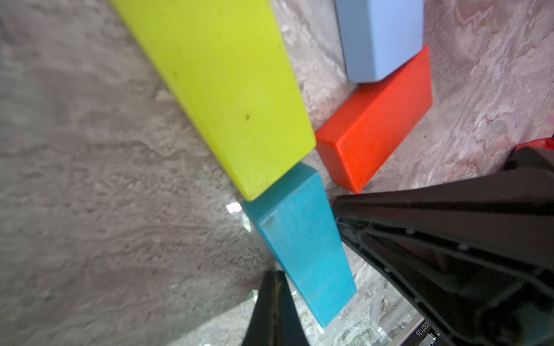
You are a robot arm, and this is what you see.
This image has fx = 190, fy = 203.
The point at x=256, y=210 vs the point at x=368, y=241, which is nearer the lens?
the point at x=256, y=210
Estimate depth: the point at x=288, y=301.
7.4cm
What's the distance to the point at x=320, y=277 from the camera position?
9.1cm
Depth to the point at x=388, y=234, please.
8.2cm
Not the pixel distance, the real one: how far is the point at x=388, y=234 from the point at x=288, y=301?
4.9cm
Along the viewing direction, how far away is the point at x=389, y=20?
6.6cm
